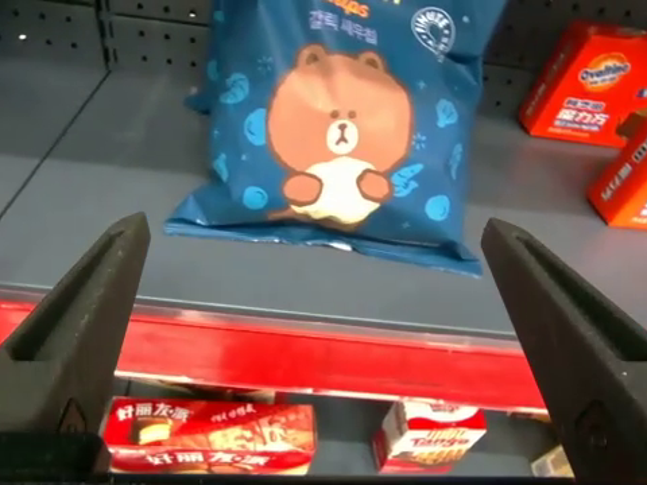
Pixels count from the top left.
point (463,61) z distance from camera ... 11.8 inches
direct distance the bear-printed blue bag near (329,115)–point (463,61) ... 4.4 inches
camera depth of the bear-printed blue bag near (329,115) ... 9.9 inches
